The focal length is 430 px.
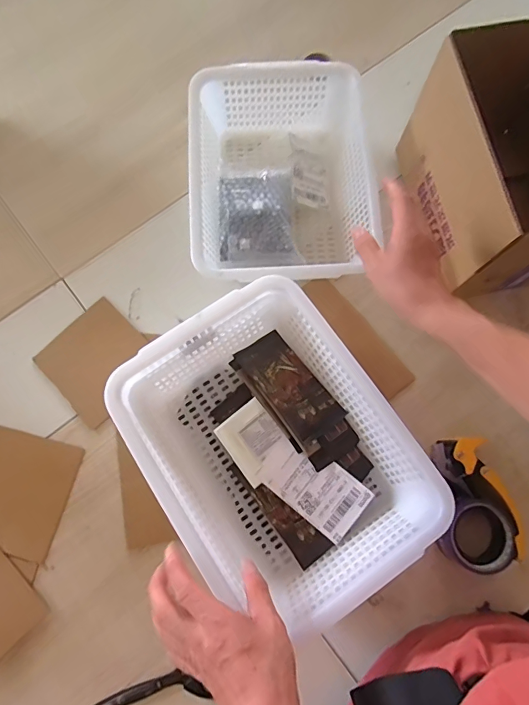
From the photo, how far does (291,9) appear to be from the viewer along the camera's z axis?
2.783 feet

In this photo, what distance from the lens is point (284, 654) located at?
1.246ft

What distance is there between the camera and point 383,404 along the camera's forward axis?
483 mm

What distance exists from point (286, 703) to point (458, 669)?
0.479 feet

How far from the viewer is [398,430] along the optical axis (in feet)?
1.562

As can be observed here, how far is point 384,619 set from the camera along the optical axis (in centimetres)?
57.0

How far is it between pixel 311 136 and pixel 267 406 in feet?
1.601

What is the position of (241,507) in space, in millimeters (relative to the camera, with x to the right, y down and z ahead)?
(-30, 201, 552)

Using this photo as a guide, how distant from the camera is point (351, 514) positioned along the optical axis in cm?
52.2

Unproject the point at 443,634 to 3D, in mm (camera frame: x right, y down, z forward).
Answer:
(209, 330, 500)

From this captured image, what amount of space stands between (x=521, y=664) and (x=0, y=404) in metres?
0.693

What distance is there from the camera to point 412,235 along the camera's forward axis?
44.7cm

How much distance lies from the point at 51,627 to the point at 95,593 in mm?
71

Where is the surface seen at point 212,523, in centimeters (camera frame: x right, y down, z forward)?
(-6.1, 20.0, 50.0)

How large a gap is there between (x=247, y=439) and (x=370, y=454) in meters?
0.159

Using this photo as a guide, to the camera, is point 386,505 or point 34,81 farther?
point 34,81

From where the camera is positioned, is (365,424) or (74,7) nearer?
(365,424)

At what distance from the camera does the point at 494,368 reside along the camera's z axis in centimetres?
40.2

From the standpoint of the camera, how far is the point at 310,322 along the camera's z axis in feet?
1.688

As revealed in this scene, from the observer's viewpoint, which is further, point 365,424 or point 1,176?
point 1,176

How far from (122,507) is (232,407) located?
222 millimetres

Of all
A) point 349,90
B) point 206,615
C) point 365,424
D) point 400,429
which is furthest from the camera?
point 349,90

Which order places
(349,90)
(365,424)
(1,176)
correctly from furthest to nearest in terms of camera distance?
1. (1,176)
2. (349,90)
3. (365,424)
